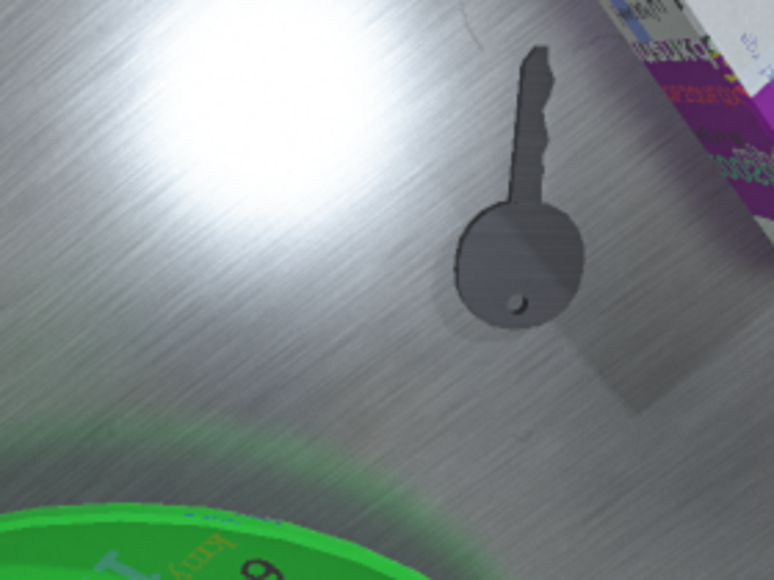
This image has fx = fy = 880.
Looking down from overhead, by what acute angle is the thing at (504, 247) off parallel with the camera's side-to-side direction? 84°
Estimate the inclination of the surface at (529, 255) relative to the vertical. 90°
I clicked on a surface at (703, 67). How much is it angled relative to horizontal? 89°
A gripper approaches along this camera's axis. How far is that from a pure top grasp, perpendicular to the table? 17°
